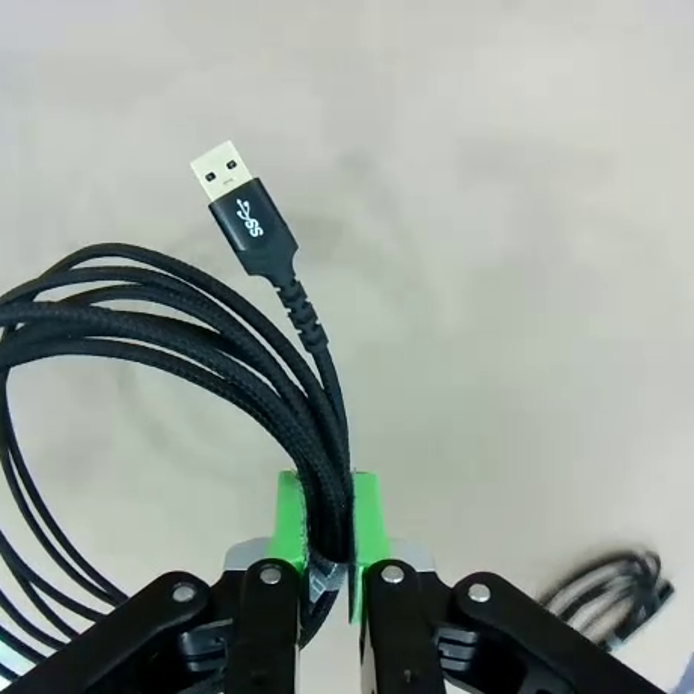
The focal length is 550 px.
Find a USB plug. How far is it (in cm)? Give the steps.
Position in the image: (242, 207)
Edges: (223, 233), (273, 203)
Size in the image = sqrt((273 - 223)**2 + (233 - 203)**2) = 58 px
Real size ~ 1.4 cm
Distance from the camera = focal length * real size / size in the image = 550 * 1.4 / 58 = 13.3 cm
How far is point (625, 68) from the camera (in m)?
0.222
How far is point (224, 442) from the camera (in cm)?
28.1
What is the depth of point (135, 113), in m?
0.217
